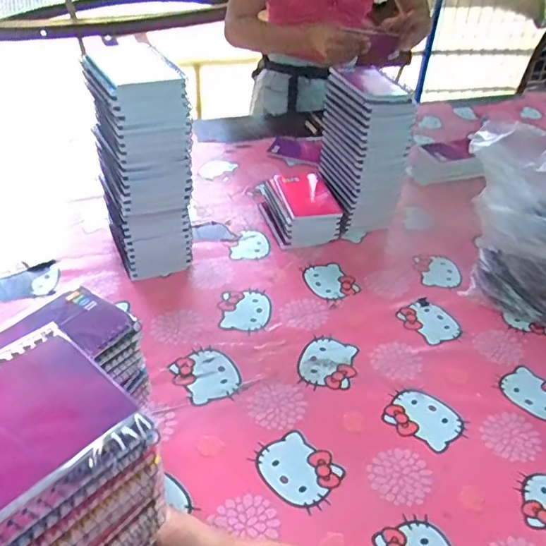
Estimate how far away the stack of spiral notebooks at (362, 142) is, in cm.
85.5
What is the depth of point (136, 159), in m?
0.646
